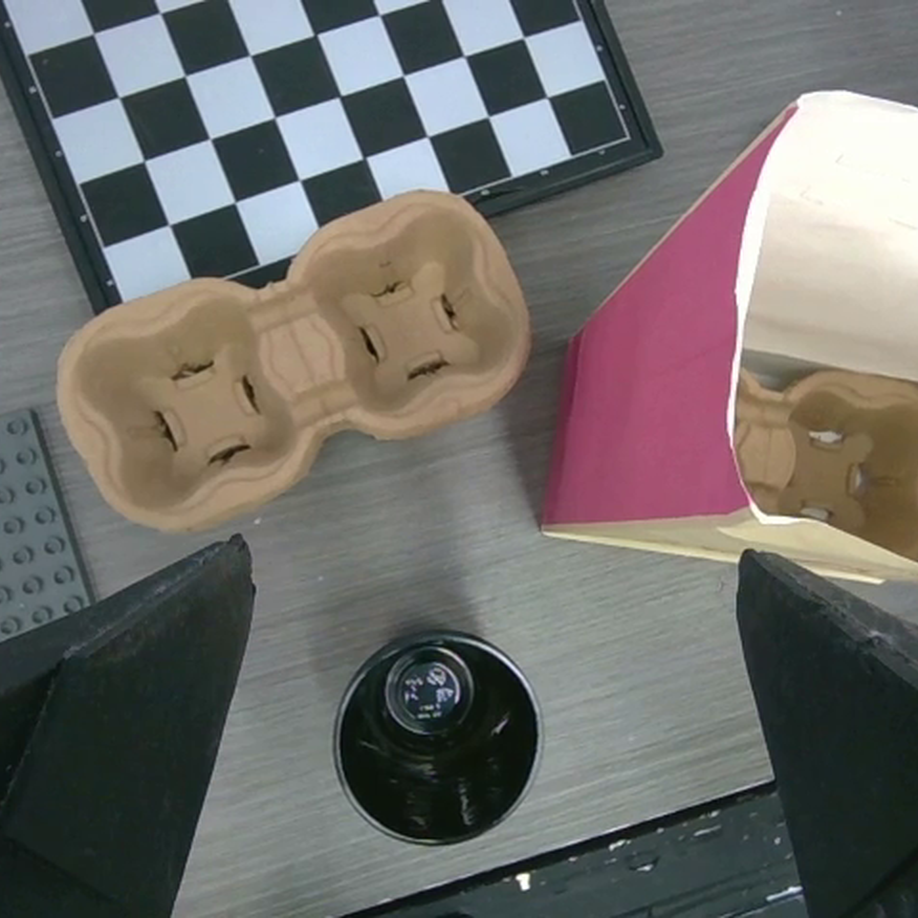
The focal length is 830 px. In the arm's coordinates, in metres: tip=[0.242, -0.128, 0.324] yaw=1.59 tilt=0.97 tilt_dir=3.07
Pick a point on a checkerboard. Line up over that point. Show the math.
Checkerboard: pixel (234, 119)
Spot straight below the gripper: (419, 549)
Gap right in the image: about -0.102 m
Gap up in the image: about 0.225 m
Image right, in the arm's axes = (cos(yaw), sin(yaw)) = (cos(1.59), sin(1.59)) = (-0.019, 1.000)
Image up, in the arm's axes = (-sin(yaw), cos(yaw)) = (-1.000, -0.019)
Move = gap right * image right + gap up * image up = -0.102 * (-0.019, 1.000) + 0.225 * (-1.000, -0.019) = (-0.223, -0.106) m
Goal = tip + move = (0.242, -0.128) + (-0.223, -0.106) = (0.019, -0.234) m
Length of the move = sqrt((-0.223)^2 + (-0.106)^2) = 0.247 m
Lined up before the move (within 0.02 m)? 0.247 >= 0.02, so no
